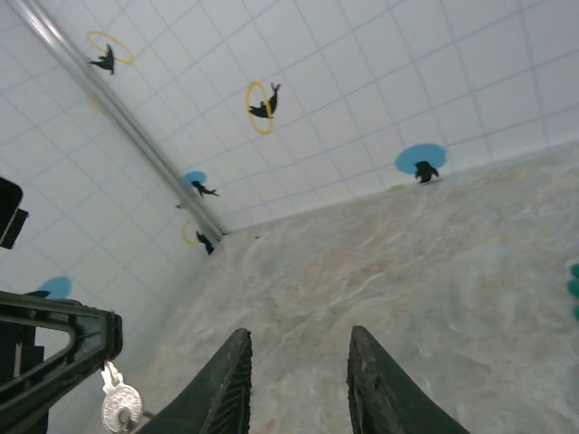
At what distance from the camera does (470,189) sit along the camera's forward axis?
1.767ft

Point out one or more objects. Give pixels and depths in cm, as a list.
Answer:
- key (120, 405): 12.4 cm

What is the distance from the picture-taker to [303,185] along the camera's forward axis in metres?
0.778

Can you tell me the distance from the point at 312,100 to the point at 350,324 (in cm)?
39.5

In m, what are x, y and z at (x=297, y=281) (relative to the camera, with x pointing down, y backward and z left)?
(0.109, -0.602, -0.007)

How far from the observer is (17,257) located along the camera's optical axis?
0.629 m

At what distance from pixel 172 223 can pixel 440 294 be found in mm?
675

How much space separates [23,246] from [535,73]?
2.883 ft

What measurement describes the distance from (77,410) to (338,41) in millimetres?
798

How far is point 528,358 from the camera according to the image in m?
0.315

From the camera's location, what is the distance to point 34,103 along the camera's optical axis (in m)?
0.695

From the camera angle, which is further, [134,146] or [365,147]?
[134,146]

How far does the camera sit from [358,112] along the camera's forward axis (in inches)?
24.43

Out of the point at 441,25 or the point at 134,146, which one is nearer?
the point at 441,25

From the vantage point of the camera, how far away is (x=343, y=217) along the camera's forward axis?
0.684m

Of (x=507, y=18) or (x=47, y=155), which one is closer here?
(x=507, y=18)

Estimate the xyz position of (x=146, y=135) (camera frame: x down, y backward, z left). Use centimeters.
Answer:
(-19.8, -84.6, 35.3)

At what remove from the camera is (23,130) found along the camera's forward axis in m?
0.674
